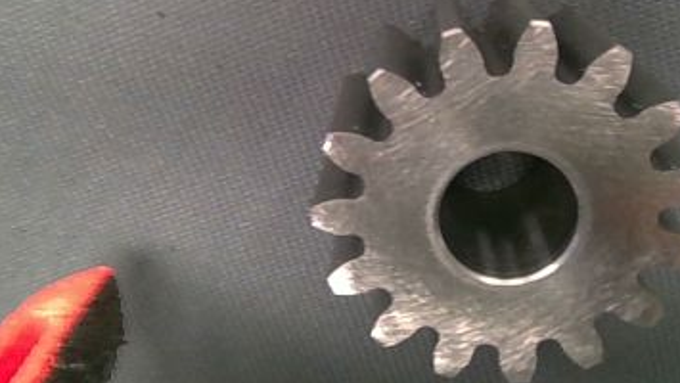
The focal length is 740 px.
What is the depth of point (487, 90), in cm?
7.4
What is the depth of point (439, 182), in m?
0.077
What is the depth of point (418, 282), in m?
0.081
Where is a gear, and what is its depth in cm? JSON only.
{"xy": [506, 211], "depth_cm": 9.3}
